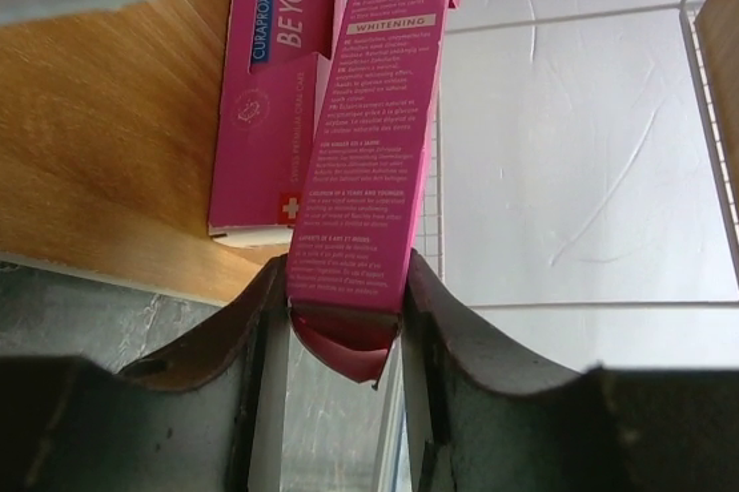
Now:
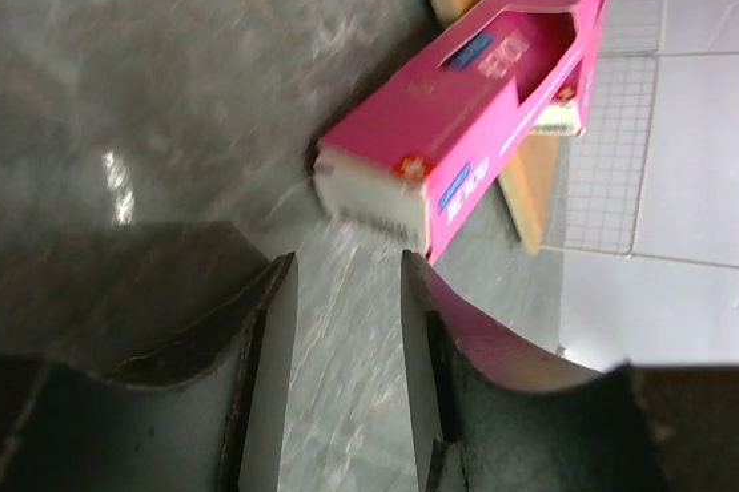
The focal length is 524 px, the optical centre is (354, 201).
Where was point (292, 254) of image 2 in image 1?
moved
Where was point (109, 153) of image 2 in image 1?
out of view
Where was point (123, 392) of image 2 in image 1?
on the gripper
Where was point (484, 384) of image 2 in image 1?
on the gripper
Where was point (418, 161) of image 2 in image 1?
moved
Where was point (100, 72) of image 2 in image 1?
out of view
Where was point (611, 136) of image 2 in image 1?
hidden
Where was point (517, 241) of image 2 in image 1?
hidden
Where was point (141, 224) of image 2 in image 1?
out of view
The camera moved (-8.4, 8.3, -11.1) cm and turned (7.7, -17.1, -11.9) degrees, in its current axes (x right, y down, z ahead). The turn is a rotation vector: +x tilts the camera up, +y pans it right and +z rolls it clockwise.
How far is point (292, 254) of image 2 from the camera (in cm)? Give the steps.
In image 1: it moved, so can't triangulate
Depth by eye ≈ 14.1 cm
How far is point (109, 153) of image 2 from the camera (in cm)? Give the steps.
In image 1: out of view, so can't triangulate
Depth by eye ≈ 10.2 cm
